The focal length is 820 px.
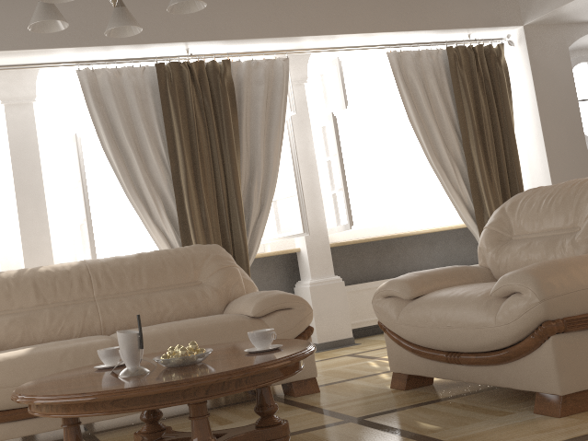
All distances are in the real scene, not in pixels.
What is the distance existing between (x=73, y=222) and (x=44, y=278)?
161cm

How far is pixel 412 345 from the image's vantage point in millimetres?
3967

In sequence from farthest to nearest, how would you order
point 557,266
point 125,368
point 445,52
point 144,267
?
point 445,52
point 144,267
point 557,266
point 125,368

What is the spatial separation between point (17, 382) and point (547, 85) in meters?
4.83

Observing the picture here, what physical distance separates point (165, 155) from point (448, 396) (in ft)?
8.87

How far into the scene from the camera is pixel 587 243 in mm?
3574

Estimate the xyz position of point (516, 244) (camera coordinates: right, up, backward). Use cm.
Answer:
(107, -11, -403)

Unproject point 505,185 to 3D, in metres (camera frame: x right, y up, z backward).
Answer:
(1.67, 0.28, -6.62)

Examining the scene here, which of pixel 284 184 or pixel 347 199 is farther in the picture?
pixel 284 184

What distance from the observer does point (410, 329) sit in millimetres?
3894

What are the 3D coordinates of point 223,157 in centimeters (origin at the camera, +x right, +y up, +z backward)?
(-50, 44, -572)

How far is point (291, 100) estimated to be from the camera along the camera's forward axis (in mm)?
6234

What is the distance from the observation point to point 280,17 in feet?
19.2

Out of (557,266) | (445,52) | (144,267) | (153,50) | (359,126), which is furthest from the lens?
(359,126)

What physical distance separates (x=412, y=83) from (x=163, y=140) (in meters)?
2.09

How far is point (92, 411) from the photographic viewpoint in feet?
8.67

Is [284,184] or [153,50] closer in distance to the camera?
[153,50]

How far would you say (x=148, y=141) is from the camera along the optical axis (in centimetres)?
553

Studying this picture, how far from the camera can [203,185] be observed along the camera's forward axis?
562 centimetres

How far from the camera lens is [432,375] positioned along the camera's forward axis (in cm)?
387

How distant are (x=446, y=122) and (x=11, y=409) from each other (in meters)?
4.08

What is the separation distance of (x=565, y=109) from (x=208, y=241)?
3.22 metres

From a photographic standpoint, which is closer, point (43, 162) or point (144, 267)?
point (144, 267)
